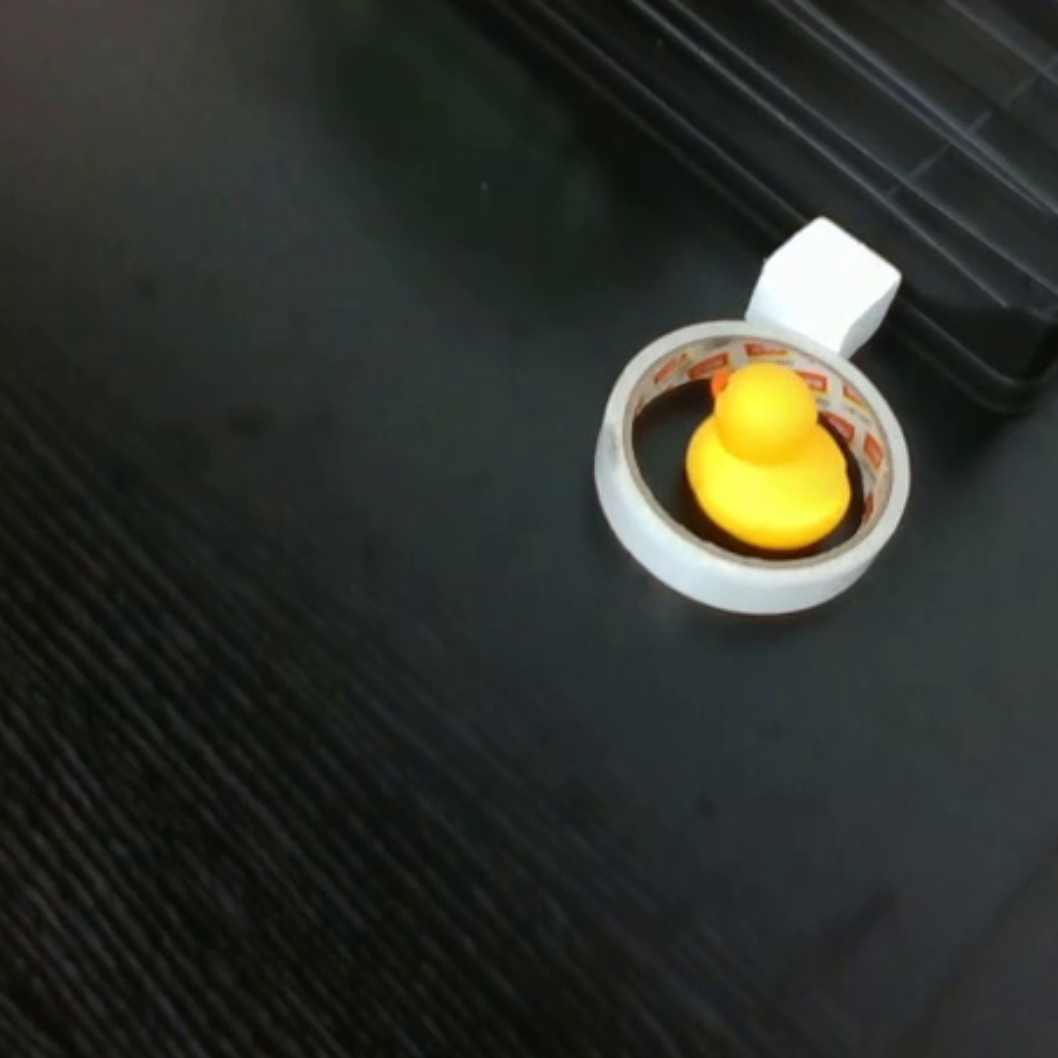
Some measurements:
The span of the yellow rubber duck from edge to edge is 4.4 centimetres.
